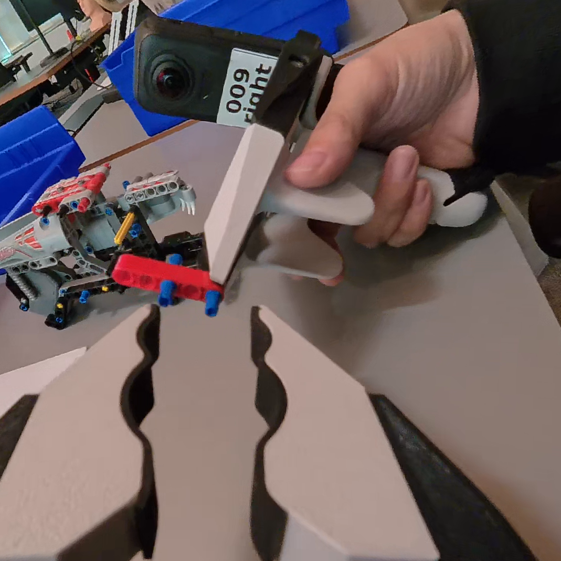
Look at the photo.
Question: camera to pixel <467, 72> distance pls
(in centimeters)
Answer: 22.6 centimeters

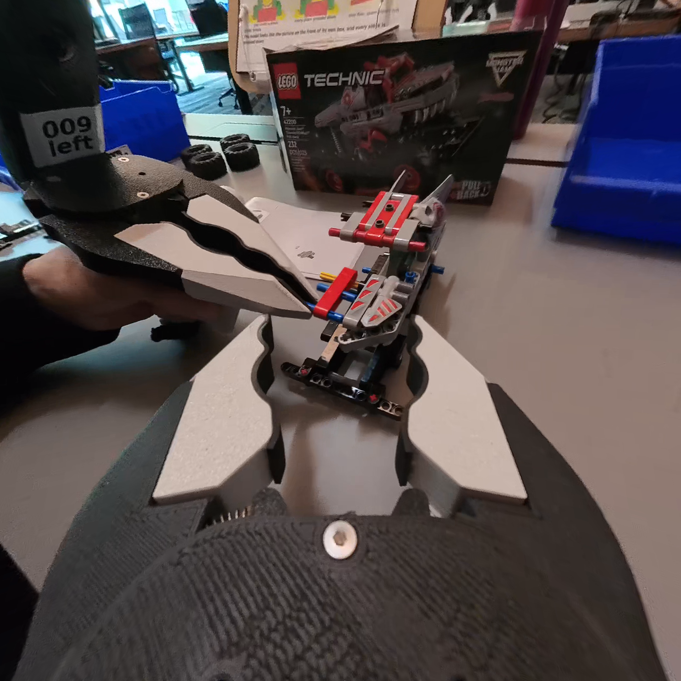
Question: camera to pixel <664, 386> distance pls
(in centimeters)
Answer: 17.6 centimeters

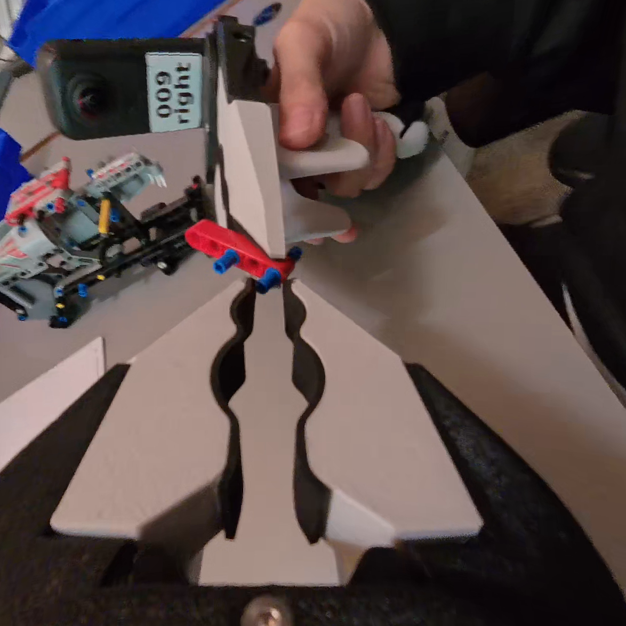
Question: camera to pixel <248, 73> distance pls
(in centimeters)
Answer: 16.9 centimeters

